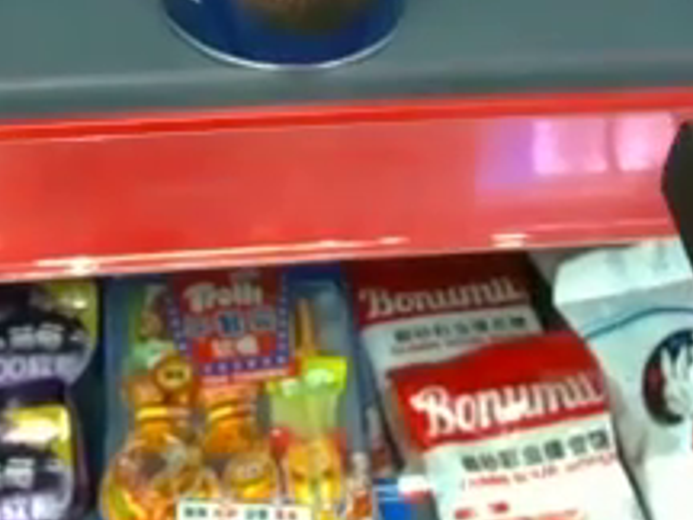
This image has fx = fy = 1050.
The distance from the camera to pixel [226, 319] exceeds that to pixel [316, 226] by 403 millimetres.
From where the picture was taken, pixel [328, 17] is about 250 millimetres away.
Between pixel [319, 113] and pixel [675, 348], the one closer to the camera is pixel [319, 113].
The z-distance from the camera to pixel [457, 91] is 266 millimetres.
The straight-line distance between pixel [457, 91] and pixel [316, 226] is 48 millimetres.
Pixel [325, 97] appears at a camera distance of 257 millimetres.
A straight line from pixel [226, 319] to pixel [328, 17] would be 435 millimetres long.
